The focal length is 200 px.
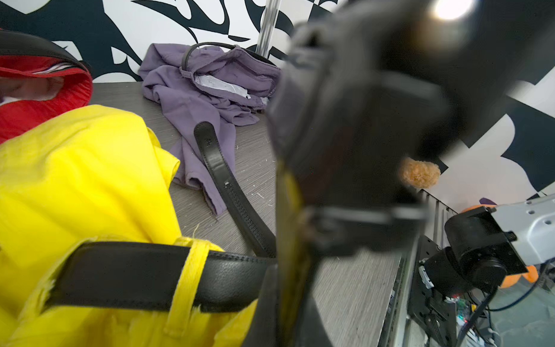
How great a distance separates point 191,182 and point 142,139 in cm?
12.3

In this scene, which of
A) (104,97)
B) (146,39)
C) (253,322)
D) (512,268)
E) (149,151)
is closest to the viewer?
(253,322)

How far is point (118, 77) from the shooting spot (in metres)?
0.50

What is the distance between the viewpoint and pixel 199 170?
1.084ft

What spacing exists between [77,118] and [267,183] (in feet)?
0.96

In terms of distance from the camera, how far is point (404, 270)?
1.271ft

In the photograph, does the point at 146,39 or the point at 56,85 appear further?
the point at 146,39

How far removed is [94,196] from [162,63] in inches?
18.82

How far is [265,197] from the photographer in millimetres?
393

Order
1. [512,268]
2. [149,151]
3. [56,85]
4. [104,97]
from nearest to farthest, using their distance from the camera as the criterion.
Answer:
[149,151] < [512,268] < [56,85] < [104,97]

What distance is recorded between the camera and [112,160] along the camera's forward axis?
209mm

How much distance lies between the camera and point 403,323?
0.31 metres

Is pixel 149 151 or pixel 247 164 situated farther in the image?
pixel 247 164

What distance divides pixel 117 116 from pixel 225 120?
28.8cm

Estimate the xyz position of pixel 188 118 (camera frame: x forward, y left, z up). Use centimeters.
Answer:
(43.3, 19.1, 11.1)

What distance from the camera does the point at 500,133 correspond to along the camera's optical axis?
0.47m

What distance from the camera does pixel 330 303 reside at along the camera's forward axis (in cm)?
29.8

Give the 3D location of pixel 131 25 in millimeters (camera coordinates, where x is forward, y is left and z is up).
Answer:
(466, 344, 327)

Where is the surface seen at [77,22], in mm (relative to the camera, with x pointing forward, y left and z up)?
(402, 405, 286)

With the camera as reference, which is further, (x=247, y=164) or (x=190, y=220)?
(x=247, y=164)

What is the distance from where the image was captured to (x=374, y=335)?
0.946 ft

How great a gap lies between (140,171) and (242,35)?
26.18 inches
